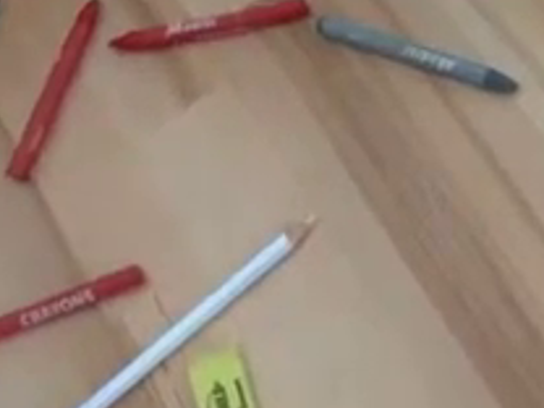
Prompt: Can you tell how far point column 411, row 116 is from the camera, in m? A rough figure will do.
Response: 0.35

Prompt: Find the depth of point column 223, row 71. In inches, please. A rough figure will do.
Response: 15

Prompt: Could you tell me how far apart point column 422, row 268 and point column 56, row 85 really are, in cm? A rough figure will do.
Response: 18

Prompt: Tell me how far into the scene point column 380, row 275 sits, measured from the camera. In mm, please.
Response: 328

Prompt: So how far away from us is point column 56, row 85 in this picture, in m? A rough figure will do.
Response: 0.39

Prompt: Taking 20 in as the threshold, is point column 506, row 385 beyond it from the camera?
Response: no

